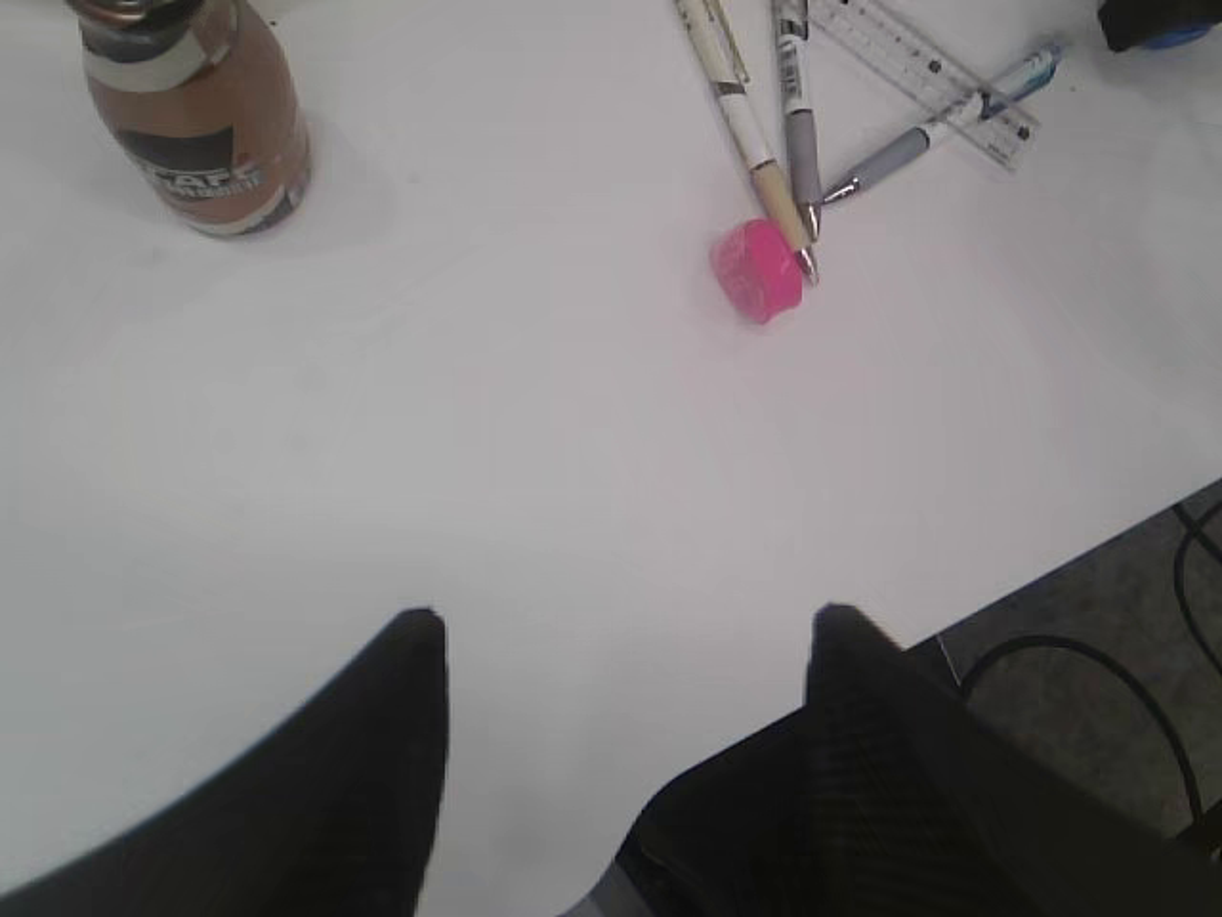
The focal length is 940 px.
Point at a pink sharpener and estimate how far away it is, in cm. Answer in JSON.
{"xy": [760, 272], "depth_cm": 36.2}
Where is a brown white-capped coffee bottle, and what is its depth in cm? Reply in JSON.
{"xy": [193, 106], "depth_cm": 26.2}
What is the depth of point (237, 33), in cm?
25.9
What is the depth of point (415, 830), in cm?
10.4
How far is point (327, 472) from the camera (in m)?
0.35
